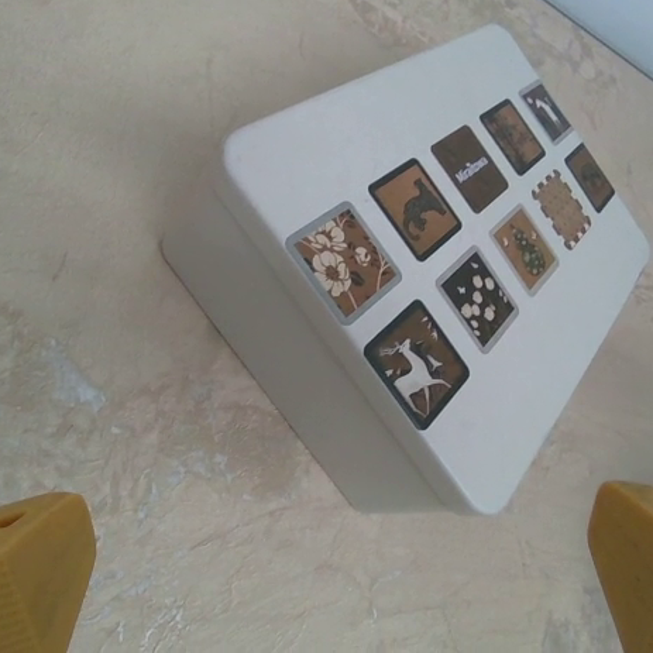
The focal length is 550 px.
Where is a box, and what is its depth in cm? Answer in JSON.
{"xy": [450, 258], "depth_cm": 24.2}
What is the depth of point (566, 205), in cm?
30.9
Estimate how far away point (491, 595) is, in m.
0.302
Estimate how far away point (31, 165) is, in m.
0.242
